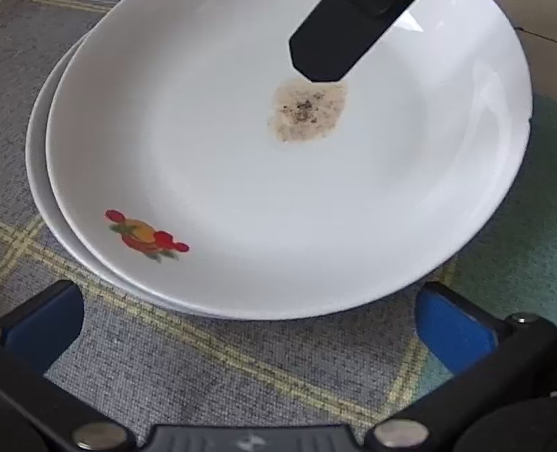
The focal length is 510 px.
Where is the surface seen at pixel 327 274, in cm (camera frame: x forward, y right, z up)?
(15.5, 1.5, -1.5)

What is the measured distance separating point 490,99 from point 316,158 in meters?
0.07

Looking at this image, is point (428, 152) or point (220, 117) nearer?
point (428, 152)

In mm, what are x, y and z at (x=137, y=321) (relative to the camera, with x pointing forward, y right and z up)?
(175, -50, -35)

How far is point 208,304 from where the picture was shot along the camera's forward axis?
13.4 centimetres

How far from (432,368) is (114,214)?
11.8 cm

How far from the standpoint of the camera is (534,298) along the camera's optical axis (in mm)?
176

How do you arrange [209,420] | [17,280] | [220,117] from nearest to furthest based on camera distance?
[209,420], [17,280], [220,117]

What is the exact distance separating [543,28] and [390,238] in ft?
0.67

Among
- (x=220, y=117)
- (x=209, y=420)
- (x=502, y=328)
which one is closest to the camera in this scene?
(x=502, y=328)

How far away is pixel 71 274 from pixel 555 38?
28.9 centimetres

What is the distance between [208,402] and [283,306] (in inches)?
1.93

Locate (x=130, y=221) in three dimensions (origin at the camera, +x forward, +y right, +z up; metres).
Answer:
(0.165, -0.049, 0.001)

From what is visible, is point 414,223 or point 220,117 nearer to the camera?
point 414,223

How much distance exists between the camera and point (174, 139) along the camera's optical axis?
0.648 ft

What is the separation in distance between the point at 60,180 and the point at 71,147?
1.6 centimetres

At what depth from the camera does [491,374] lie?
77 mm

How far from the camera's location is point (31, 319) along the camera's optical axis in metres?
0.10

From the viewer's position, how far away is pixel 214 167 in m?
0.19

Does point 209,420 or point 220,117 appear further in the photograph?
point 220,117

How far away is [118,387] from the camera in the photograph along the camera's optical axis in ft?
0.53

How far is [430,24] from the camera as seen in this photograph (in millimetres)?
190

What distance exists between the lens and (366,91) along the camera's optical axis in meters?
0.20
